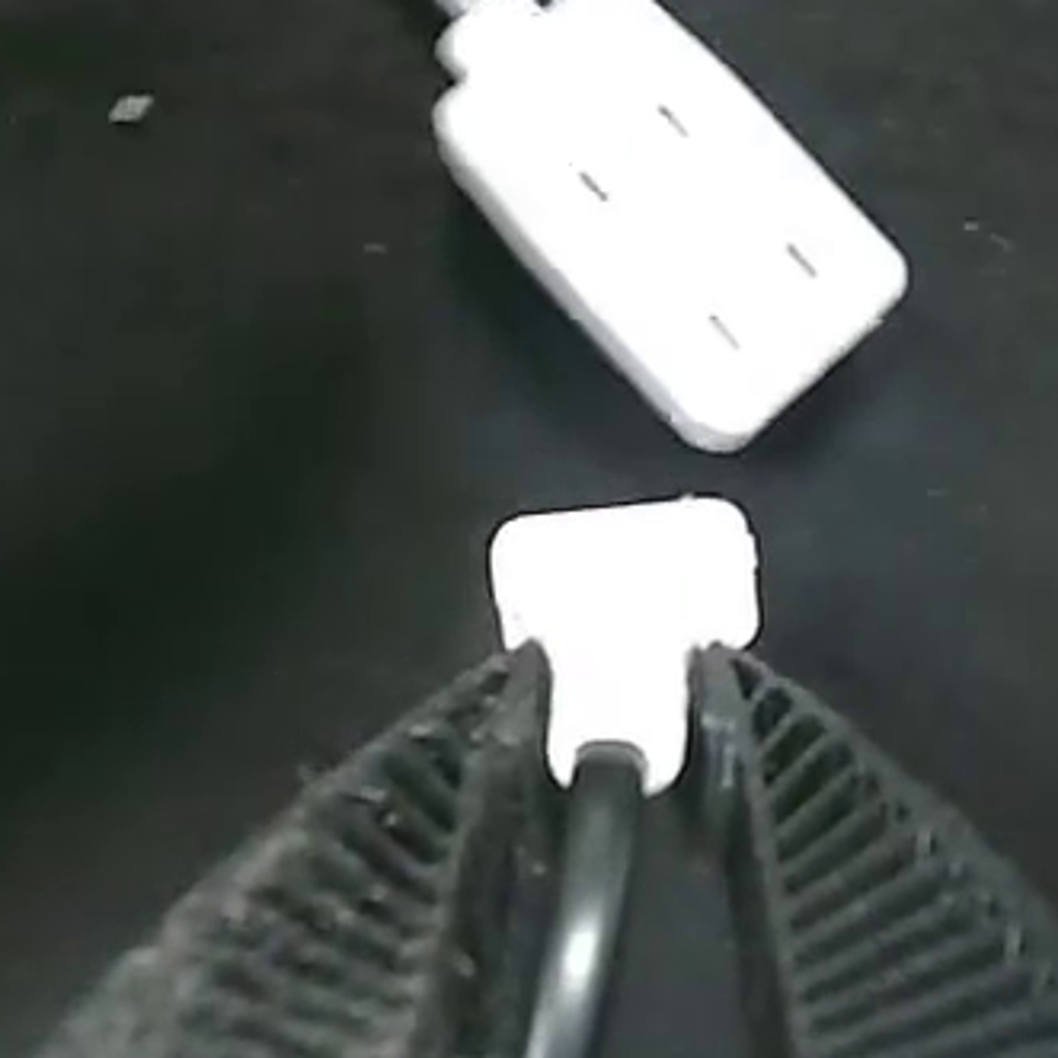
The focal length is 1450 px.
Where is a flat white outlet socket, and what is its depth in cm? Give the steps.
Position in the image: (676, 250)
Edge pixels: (476, 3), (818, 375)
Span in pixels = sqrt((818 - 476)^2 + (375 - 3)^2) = 505 px
Physical span ≈ 5.9 cm
Depth = focal length * physical span / span in pixels = 1450 * 5.9 / 505 = 16.9 cm
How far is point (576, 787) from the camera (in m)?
0.121
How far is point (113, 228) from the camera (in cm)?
17.1
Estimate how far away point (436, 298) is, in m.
0.176
